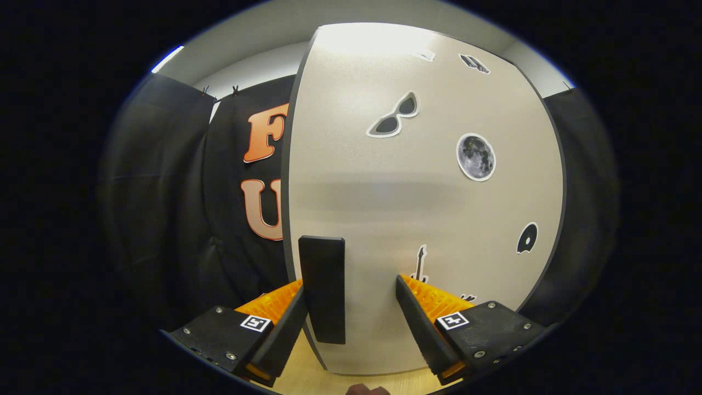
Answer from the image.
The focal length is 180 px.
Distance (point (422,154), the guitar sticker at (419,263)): 10 centimetres
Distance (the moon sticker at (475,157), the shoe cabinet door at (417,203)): 7 centimetres
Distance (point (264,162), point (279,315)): 75 centimetres
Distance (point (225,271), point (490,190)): 108 centimetres
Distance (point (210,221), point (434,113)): 100 centimetres
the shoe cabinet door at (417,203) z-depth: 13 centimetres
